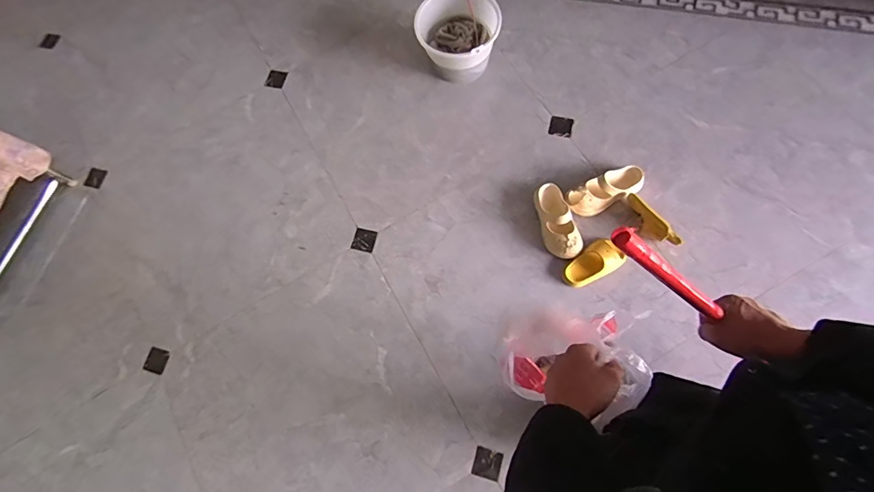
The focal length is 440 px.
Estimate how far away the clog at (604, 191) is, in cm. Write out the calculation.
Edge pixels: (570, 209), (642, 170)
Real size ≈ 26.9 cm
Size in the image = √((642 - 570)² + (209 - 170)²) = 82 px
Distance from the camera = focal length × real size / size in the image = 440 × 26.9 / 82 = 144.3 cm
